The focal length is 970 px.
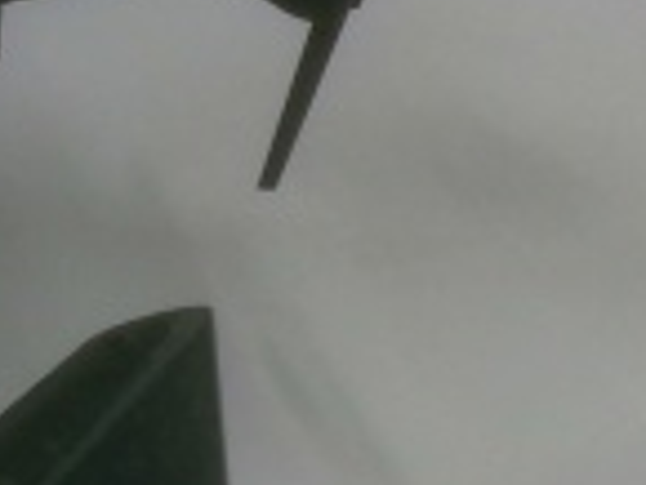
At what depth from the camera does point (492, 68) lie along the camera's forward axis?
417 millimetres

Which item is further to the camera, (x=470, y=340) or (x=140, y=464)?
(x=470, y=340)

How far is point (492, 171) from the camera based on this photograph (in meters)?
0.356

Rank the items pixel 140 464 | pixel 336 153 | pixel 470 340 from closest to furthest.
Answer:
pixel 140 464
pixel 470 340
pixel 336 153

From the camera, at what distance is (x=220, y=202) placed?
1.219ft

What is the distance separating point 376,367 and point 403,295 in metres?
0.032

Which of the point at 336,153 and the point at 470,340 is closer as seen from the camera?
the point at 470,340

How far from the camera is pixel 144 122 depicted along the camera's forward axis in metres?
0.428

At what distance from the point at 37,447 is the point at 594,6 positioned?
423 mm

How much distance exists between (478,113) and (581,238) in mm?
93

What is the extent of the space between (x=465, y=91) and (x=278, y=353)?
0.160 meters

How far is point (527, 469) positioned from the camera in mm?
244

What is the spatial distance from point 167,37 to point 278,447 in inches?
10.86

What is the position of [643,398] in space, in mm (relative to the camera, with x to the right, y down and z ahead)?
(88, 43, 255)

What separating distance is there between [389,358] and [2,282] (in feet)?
0.477

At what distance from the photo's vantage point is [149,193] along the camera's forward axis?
384 millimetres

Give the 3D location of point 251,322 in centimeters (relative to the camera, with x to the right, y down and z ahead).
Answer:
(-2.1, 2.6, 31.3)

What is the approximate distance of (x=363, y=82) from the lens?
425 millimetres

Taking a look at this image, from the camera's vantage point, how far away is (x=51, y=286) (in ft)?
1.144

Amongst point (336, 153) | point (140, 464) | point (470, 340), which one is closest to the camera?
point (140, 464)

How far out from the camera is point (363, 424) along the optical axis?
269 mm

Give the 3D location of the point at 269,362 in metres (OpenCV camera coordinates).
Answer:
(-0.015, 0.036, 0.297)
